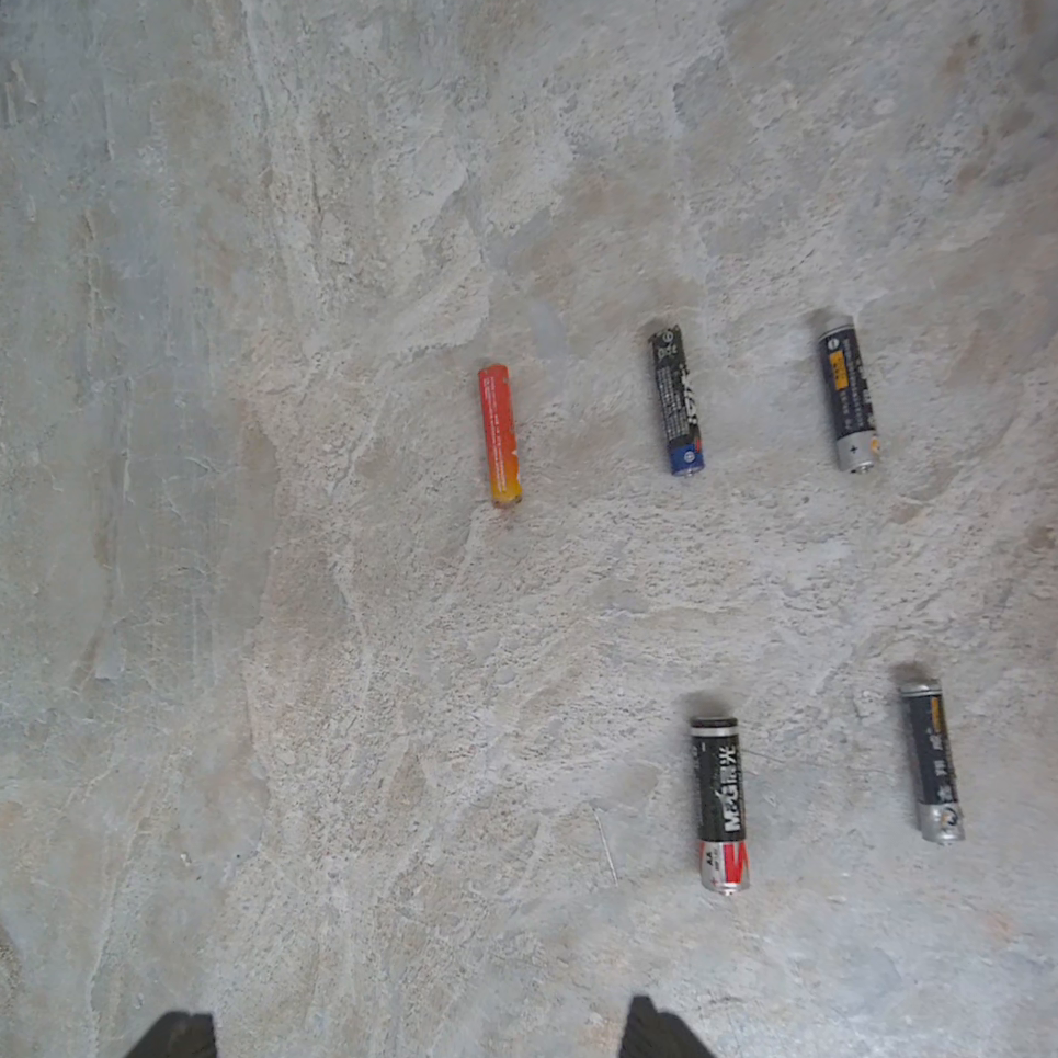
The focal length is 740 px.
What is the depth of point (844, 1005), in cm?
21.4
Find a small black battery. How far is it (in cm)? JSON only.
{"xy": [718, 755], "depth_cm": 21.4}
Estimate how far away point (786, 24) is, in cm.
22.6
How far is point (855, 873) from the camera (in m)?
0.214
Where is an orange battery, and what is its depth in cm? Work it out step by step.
Position in the image: (499, 427)
Edge pixels: (492, 365), (508, 506)
Apparent size = √((508 − 492)² + (506 − 365)²) = 142 px
Real size ≈ 4.4 cm
Depth = focal length × real size / apparent size = 740 × 4.4 / 142 = 22.9 cm
